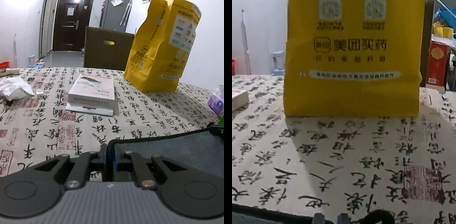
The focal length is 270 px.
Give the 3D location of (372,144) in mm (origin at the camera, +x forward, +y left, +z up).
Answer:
(290, -31, -35)

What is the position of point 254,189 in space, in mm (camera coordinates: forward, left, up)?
(221, 80, -67)

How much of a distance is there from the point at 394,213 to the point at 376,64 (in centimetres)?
17.1

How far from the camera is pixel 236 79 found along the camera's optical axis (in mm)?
535

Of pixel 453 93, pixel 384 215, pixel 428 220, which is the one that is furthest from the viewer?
pixel 453 93

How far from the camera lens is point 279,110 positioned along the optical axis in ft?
1.24

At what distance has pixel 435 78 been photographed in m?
1.74

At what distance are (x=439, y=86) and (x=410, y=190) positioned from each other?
1.67 meters

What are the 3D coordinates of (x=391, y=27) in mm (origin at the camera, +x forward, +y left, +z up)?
(284, -52, 94)

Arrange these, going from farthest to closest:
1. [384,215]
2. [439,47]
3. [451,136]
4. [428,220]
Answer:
1. [439,47]
2. [451,136]
3. [428,220]
4. [384,215]

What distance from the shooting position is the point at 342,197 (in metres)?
0.21

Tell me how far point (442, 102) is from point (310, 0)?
0.26 m

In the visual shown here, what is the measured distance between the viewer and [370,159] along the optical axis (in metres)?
0.26

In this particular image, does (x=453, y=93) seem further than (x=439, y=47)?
No

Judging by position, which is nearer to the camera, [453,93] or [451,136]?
[451,136]

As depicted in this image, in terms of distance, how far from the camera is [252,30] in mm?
2608

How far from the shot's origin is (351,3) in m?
0.27

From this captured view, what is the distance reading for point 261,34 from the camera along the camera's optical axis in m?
2.61

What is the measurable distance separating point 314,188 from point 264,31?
265.4 centimetres

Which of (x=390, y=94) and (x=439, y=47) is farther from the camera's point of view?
(x=439, y=47)

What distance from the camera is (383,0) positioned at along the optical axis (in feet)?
0.87

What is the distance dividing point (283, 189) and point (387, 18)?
0.668 feet

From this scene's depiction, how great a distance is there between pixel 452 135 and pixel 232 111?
1.005 ft
